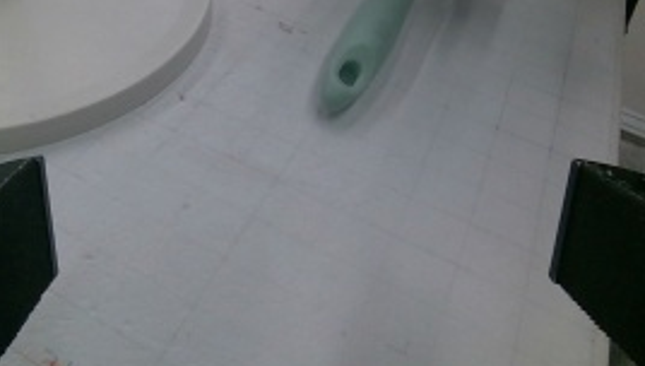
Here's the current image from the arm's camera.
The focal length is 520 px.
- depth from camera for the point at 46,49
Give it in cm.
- 20.8 cm
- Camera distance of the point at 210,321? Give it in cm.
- 16.3 cm
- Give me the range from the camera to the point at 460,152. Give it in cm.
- 23.1 cm
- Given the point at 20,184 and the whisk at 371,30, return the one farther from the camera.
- the whisk at 371,30
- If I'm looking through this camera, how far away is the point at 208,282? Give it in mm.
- 171 mm
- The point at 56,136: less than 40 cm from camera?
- yep
